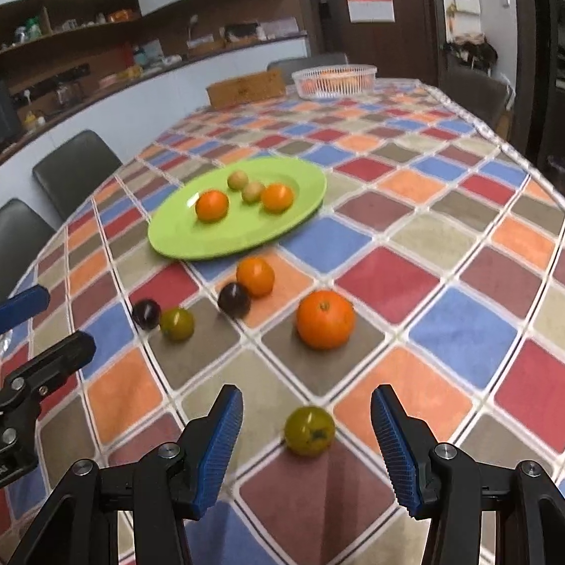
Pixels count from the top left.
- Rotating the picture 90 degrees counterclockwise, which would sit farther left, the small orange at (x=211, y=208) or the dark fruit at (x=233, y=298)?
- the small orange
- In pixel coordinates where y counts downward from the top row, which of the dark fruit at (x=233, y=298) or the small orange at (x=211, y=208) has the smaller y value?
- the small orange
